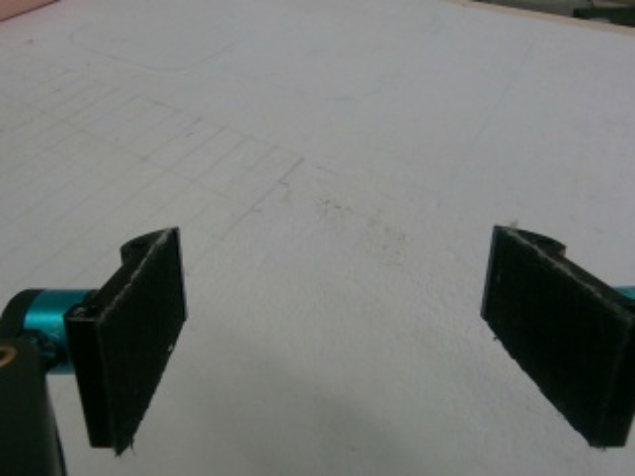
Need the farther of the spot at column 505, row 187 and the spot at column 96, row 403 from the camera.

the spot at column 505, row 187

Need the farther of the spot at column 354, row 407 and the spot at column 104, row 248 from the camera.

the spot at column 104, row 248

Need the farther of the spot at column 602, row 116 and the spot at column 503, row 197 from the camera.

the spot at column 602, row 116

